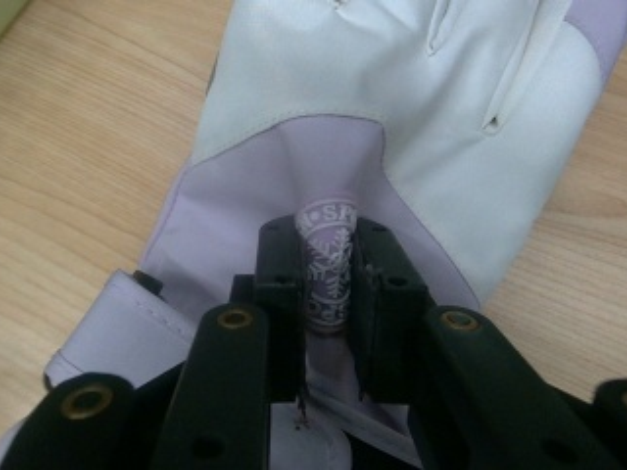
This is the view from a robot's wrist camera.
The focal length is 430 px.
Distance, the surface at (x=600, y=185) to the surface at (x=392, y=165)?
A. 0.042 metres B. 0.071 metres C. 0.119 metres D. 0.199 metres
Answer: C
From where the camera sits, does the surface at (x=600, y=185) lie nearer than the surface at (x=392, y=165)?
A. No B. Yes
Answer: A
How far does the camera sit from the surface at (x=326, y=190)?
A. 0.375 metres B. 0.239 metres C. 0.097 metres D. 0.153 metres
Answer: C
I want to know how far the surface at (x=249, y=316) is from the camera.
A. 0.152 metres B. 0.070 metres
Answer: B
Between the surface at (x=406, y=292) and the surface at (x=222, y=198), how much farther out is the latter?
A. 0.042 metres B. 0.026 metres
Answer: A
